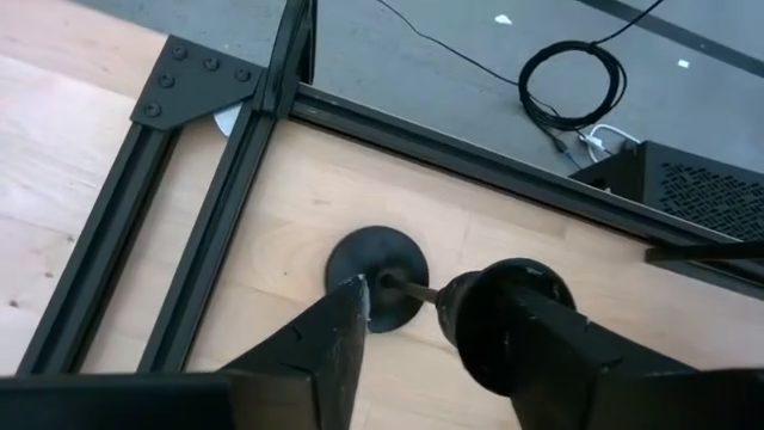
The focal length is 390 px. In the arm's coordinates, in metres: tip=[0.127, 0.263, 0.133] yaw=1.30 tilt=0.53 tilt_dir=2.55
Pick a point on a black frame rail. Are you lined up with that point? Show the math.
Black frame rail: at (203, 81)
Where the gripper would land: (363, 281)
Gap right in the picture ~ -0.096 m
Gap up in the picture ~ 0.115 m
Picture right, in the arm's axes = (cos(yaw), sin(yaw)) = (cos(1.30), sin(1.30)) = (0.267, 0.964)
Picture up, in the arm's axes = (-sin(yaw), cos(yaw)) = (-0.964, 0.267)
Move = gap right * picture right + gap up * picture up = -0.096 * (0.267, 0.964) + 0.115 * (-0.964, 0.267) = (-0.136, -0.062) m
Target = tip + move = (0.127, 0.263) + (-0.136, -0.062) = (-0.009, 0.201) m
Distance to move = sqrt((-0.136)**2 + (-0.062)**2) = 0.149 m
Lined up (within 0.02 m)? 0.149 >= 0.02, so no
